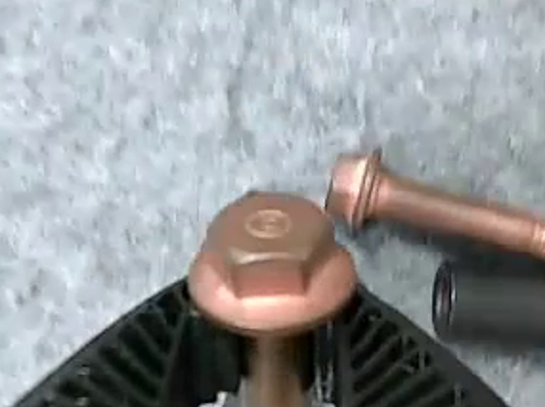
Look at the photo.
Prompt: does the spot at pixel (253,295) sit further than 0.06 m away from the lens
(Y/N)
Response: Y

Prompt: How much distance separates the camera from the spot at pixel (496,386)? Tell me briefly.
Response: Somewhere near 0.197 m.

Prompt: How far from the camera would you say the spot at pixel (96,293) is? Answer in a sentence.
Response: It's about 0.196 m away.

Prompt: Estimate the real-world distance between the spot at pixel (327,171) and the spot at pixel (96,293). Tell me briefly.
Response: roughly 0.059 m

